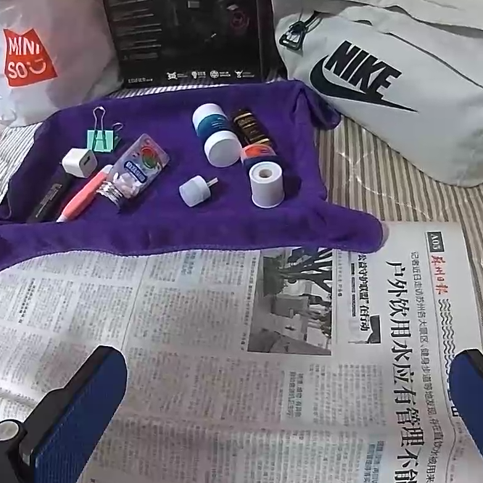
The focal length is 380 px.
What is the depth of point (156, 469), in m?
0.21
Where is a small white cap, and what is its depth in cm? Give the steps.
Location: (196, 190)
Edge pixels: (182, 199), (217, 179)
Size in pixels = sqrt((217 - 182)^2 + (199 - 179)^2) = 40 px
Physical size ≈ 3.8 cm
Distance = focal length * physical size / size in pixels = 380 * 3.8 / 40 = 36.1 cm
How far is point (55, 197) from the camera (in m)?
0.35
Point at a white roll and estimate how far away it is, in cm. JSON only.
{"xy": [265, 176], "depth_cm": 34.1}
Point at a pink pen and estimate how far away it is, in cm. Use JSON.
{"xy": [83, 196], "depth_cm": 34.9}
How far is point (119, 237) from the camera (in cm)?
30.4
